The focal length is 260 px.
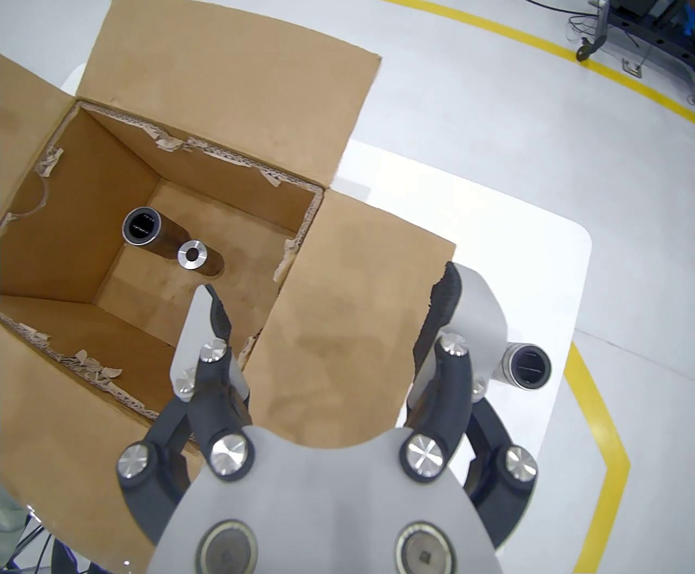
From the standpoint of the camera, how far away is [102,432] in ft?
0.62

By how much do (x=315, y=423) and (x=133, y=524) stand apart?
0.516 feet

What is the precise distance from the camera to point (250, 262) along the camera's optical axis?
1.218 ft

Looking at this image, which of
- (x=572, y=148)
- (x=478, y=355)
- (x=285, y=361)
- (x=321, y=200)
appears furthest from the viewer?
(x=572, y=148)

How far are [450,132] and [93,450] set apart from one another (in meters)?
1.39

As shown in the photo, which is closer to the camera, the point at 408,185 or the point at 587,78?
the point at 408,185

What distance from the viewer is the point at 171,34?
228 millimetres

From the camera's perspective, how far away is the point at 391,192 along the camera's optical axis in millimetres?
394

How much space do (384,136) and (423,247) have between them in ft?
3.60

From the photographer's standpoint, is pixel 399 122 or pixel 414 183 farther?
pixel 399 122

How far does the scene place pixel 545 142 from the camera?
3.579ft

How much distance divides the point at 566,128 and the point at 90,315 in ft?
5.76

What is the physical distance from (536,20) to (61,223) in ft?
7.17

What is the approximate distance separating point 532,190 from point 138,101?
1315mm

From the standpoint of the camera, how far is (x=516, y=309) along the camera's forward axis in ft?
1.17

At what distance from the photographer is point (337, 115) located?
217mm

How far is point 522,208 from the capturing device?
381mm

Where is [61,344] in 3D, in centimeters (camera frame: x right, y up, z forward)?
(-25.0, -6.3, 22.3)

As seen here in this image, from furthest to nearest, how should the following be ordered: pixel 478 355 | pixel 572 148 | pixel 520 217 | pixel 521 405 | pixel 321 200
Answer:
pixel 572 148 > pixel 520 217 > pixel 521 405 > pixel 321 200 > pixel 478 355

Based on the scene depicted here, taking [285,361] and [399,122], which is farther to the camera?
[399,122]

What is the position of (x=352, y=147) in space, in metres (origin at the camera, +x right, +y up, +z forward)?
(0.025, 0.204, 0.408)

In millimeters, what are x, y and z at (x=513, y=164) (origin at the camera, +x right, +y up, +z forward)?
(771, 481, 1072)

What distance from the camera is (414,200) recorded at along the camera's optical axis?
1.281 ft
